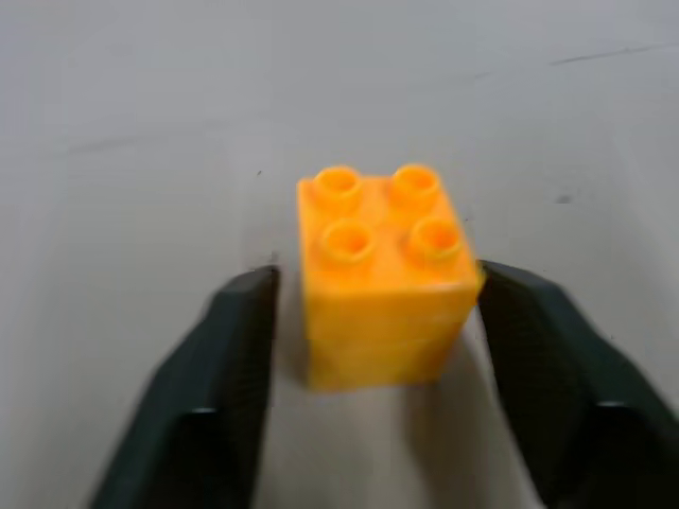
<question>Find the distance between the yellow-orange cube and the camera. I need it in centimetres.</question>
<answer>roughly 7.5 centimetres</answer>
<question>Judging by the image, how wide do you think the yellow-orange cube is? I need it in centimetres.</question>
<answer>roughly 3.2 centimetres</answer>
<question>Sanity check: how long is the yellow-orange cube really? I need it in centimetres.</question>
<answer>roughly 4.8 centimetres</answer>
